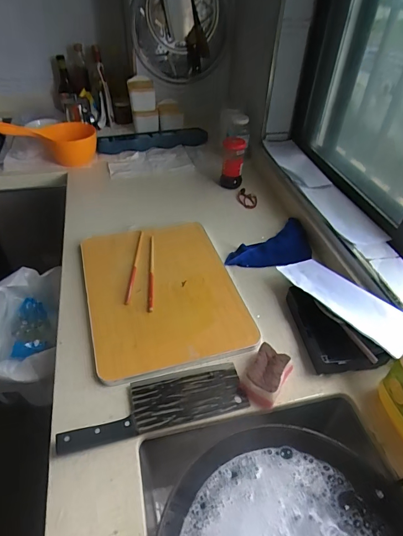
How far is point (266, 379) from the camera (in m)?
0.583
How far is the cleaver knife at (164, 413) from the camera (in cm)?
57.0
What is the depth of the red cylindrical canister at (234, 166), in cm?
107.0
